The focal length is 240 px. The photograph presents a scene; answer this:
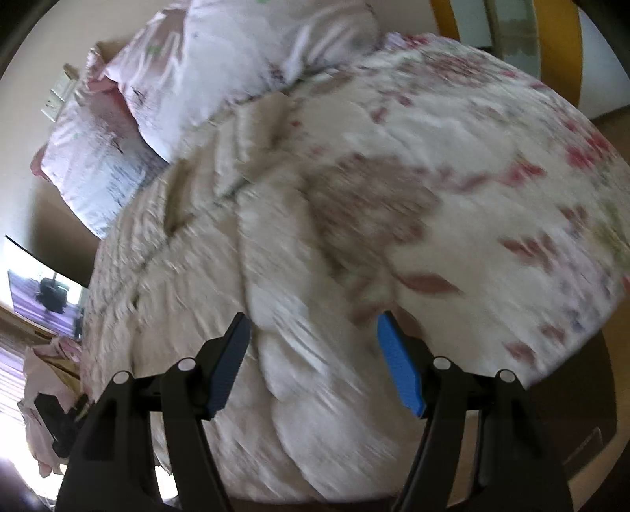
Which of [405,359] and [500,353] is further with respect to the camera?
[500,353]

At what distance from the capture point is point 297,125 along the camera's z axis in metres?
0.299

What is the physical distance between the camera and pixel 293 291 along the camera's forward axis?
0.501 ft

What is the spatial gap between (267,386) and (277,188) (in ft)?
0.537

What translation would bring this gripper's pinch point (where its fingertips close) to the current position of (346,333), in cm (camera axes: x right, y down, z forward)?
(1.7, 0.7, 0.4)

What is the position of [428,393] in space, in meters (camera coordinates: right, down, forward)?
(0.038, 0.045, 0.065)

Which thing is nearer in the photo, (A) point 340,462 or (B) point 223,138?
(A) point 340,462

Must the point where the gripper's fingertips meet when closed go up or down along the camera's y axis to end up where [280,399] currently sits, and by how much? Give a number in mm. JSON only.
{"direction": "down", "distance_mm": 50}

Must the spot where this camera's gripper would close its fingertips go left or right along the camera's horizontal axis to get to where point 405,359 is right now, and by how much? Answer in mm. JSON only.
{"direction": "right", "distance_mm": 32}

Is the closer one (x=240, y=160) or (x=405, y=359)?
(x=405, y=359)

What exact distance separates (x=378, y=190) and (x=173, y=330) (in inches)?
8.81

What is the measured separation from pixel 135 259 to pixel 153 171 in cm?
28.6

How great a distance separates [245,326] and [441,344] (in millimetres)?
113

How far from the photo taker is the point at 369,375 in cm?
12.4

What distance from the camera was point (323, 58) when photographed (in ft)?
1.071

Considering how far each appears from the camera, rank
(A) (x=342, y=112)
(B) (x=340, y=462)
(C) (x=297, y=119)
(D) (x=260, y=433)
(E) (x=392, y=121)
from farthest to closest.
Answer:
1. (C) (x=297, y=119)
2. (A) (x=342, y=112)
3. (E) (x=392, y=121)
4. (D) (x=260, y=433)
5. (B) (x=340, y=462)

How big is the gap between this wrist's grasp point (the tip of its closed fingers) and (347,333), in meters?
0.019

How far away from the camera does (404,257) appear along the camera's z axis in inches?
6.29

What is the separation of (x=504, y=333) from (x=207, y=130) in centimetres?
49.1

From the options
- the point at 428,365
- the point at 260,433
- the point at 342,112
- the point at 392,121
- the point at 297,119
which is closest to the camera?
the point at 428,365

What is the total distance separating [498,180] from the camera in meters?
0.146

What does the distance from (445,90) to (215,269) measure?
32.7 cm

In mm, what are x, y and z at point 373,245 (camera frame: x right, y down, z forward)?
(42, -9, 173)

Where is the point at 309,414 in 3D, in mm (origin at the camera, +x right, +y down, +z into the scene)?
(-4, 91, 120)

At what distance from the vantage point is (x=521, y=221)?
128mm

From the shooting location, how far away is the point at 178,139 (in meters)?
0.391

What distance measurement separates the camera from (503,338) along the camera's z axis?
109 mm
